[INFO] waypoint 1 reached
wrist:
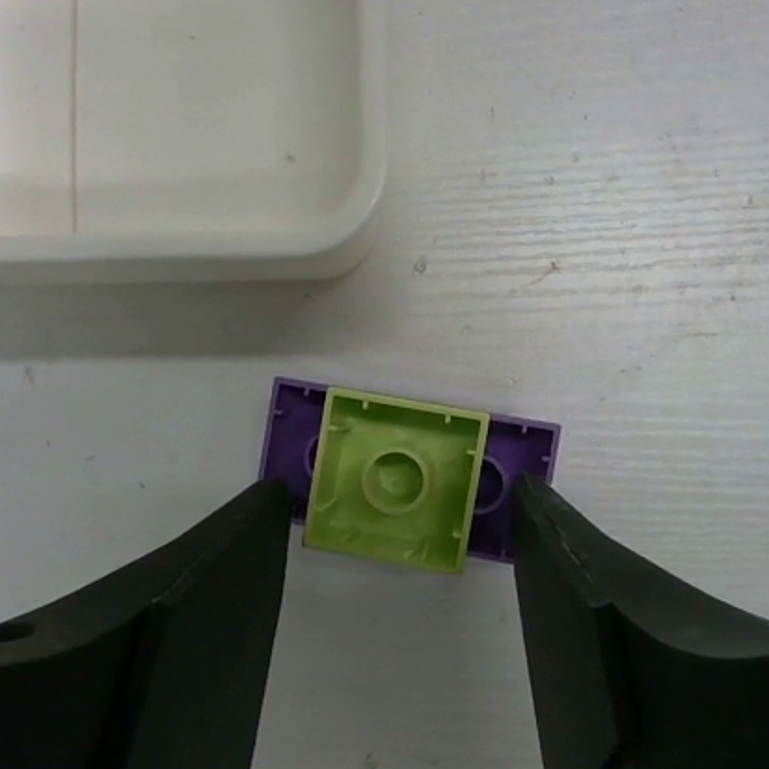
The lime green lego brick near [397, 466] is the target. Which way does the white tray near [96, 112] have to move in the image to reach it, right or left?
right
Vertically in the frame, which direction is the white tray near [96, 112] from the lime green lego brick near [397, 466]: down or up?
up
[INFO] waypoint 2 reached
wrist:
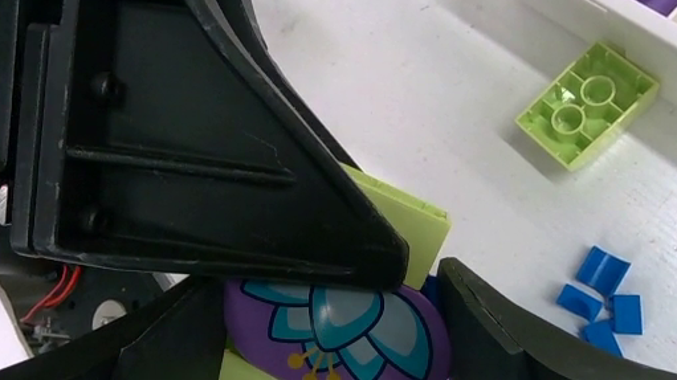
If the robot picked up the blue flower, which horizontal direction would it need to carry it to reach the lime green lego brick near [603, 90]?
right
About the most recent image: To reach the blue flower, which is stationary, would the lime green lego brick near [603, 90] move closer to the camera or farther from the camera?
closer
